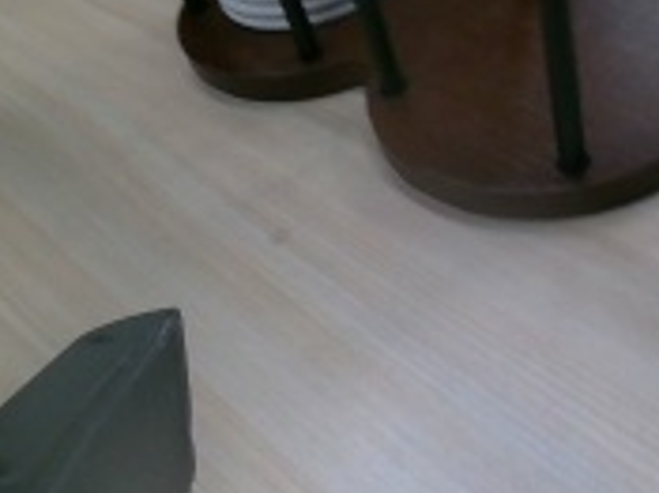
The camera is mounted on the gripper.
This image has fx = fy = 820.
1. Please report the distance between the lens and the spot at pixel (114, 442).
7.9 cm.
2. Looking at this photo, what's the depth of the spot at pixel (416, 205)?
22.1 cm.
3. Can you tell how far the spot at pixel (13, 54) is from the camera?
35.3 cm.
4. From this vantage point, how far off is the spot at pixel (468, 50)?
24.1 cm.
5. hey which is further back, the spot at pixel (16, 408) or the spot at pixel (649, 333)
The spot at pixel (649, 333).
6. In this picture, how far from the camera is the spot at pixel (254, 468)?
18.1 cm.
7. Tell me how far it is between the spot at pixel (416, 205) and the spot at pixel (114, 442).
15.2 cm.
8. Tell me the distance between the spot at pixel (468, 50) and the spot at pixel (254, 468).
13.5 cm.
